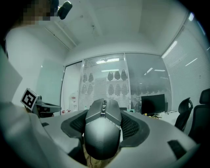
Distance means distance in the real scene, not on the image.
Operator: how far between the point at <121, 93> and the point at <108, 82>
Robot: 37.6 centimeters
Operator: how far away is the point at <149, 62> from the camera in this shot
Robot: 96.9 centimeters
Operator: Compute the depth of the point at <108, 82> in camera coordinates.
Robot: 114.6 centimeters
Operator: what is distance of the point at <109, 90> to the camera
Robot: 110.1 centimeters
Operator: Camera distance of the point at <136, 106>?
Robot: 89.2 centimeters
